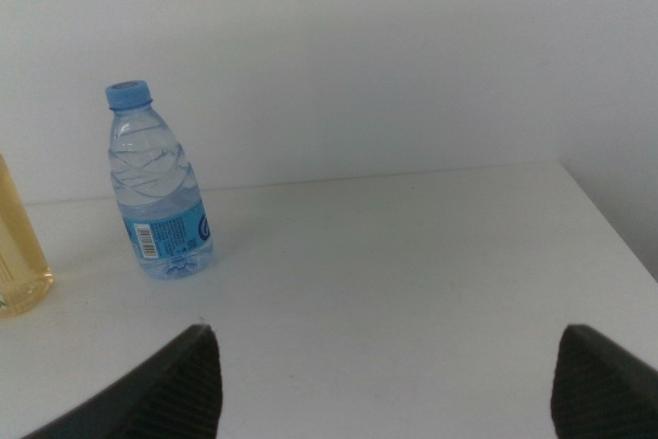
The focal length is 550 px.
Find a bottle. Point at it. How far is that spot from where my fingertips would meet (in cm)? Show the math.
Where the fingertips would meet: pixel (384, 370), depth ≈ 11.9 cm
Bottle: pixel (154, 177), depth ≈ 44.2 cm
Ahead = object depth - fingertip depth = 44.2 - 11.9 = 32.3 cm
Right of the fingertips ≈ -16.4 cm
Down from the fingertips ≈ -6.8 cm
Distance = √(ahead² + right² + down²) = √(32.3² + (-16.4)² + (-6.8)²) = 36.9 cm
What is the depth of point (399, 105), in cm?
60.2
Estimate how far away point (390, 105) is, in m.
0.602
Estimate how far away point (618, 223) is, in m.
0.671
